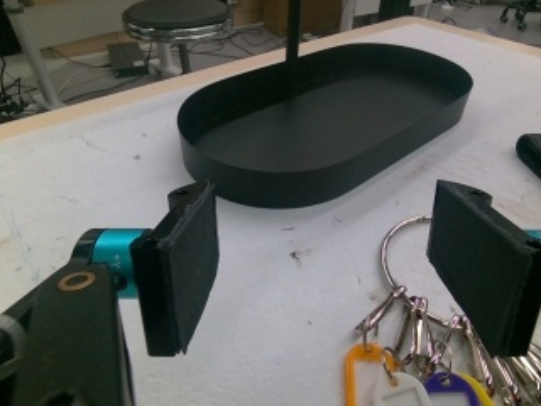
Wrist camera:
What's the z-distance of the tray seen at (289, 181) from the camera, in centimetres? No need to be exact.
The tray seen at (289, 181) sits about 23 centimetres away.
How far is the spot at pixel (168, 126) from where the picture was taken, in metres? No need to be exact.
Around 0.33 metres.
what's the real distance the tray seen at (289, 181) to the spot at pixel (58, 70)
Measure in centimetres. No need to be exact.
My estimate is 230 centimetres.
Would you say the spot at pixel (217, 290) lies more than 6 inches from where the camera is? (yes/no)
Yes
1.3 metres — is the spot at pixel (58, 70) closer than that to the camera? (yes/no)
No
